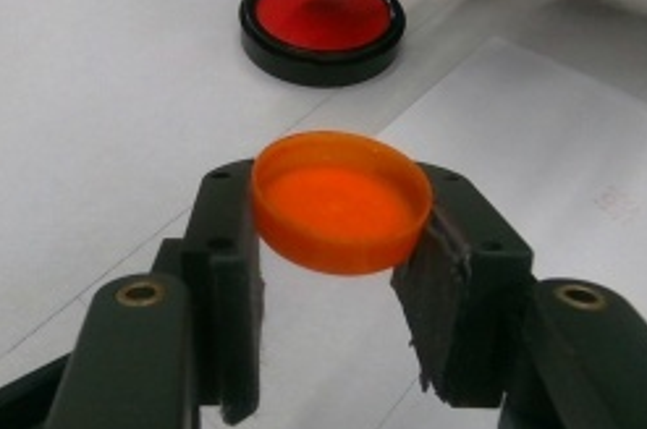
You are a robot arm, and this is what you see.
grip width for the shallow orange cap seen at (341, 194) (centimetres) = 3.2
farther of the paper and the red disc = red disc
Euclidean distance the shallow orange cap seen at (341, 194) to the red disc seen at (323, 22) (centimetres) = 15.1
